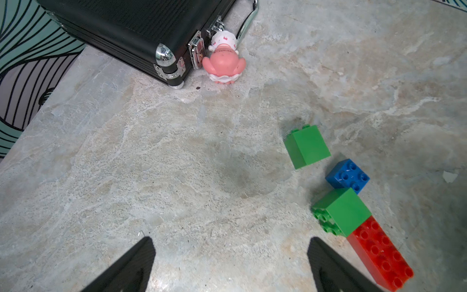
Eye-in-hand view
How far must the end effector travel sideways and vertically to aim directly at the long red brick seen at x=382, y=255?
right: 16.3 cm, down: 8.7 cm
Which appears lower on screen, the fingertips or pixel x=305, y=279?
pixel x=305, y=279
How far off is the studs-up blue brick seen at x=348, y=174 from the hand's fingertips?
17.3 cm
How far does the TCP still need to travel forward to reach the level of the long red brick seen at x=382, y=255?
4.6 cm
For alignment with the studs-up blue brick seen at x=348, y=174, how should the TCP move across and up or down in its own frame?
right: 14.0 cm, down: 2.5 cm
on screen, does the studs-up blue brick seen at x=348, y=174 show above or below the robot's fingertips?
above
